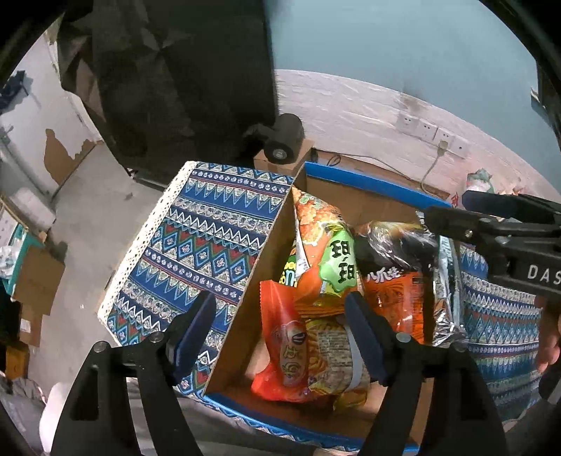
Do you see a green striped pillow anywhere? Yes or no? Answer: No
Need the closer of the surface at x=142, y=166 and the surface at x=389, y=224 to the camera. Answer: The surface at x=389, y=224
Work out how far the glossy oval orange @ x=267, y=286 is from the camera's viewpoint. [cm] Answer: This image doesn't seem to have a glossy oval orange in it.
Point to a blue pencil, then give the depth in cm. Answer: I can't answer that: there isn't a blue pencil in the photo.
